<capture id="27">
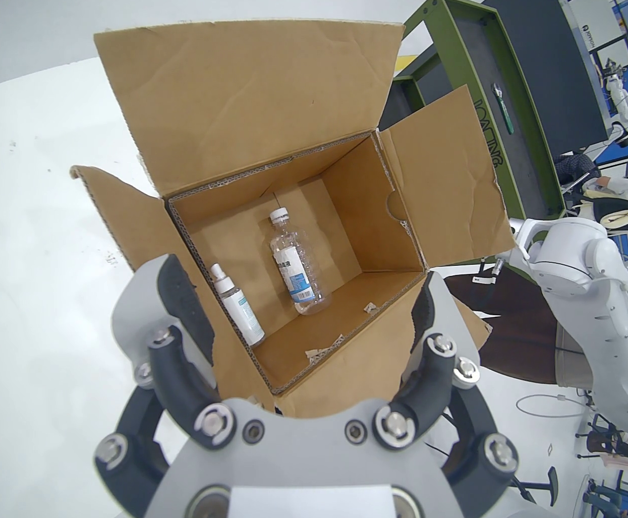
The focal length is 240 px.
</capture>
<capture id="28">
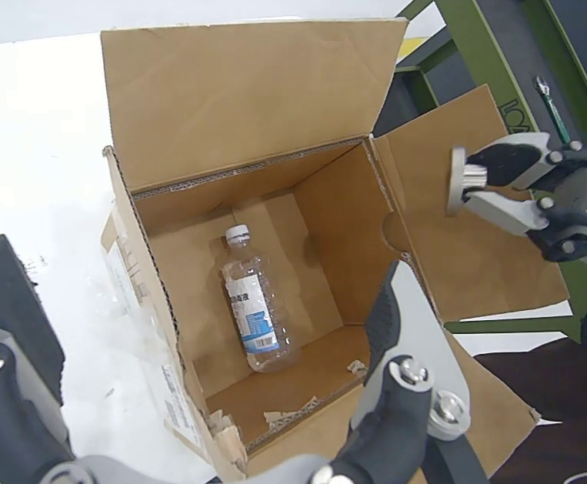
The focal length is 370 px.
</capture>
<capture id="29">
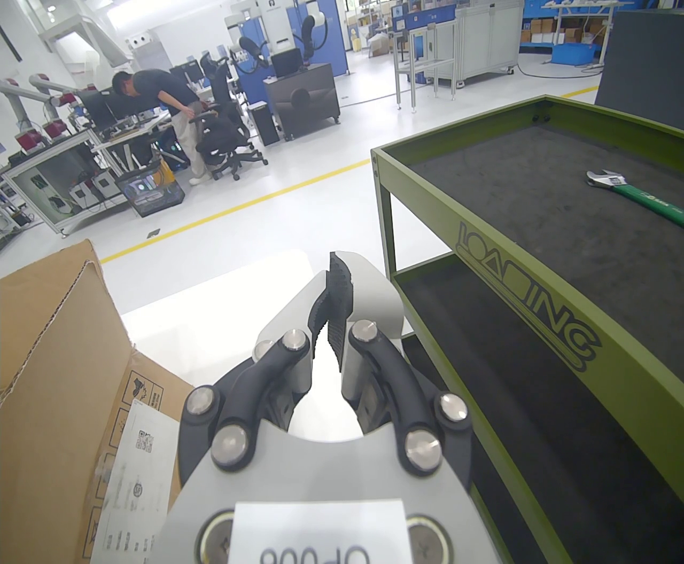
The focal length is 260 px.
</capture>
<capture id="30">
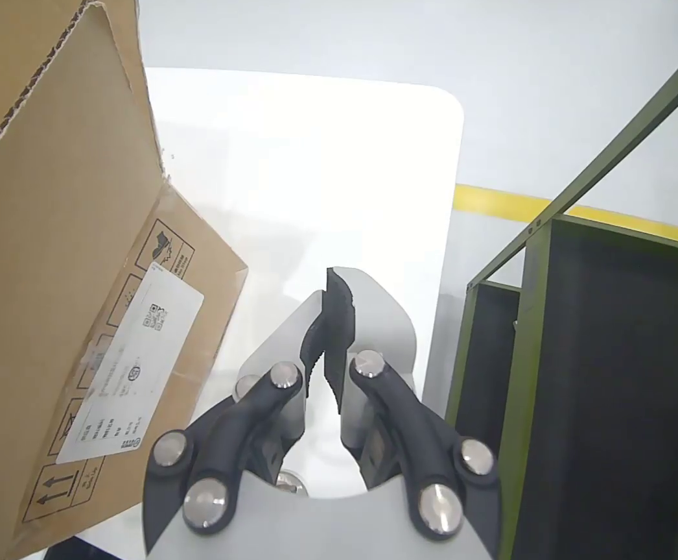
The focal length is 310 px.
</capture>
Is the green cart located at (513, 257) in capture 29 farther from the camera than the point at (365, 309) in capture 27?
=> no
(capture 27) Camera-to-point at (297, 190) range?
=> 0.462 m
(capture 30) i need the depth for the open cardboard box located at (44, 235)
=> 0.101 m
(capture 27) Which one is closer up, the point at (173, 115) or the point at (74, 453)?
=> the point at (173, 115)
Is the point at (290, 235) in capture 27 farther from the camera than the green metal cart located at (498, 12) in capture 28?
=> no
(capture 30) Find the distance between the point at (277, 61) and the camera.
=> 1.324 m
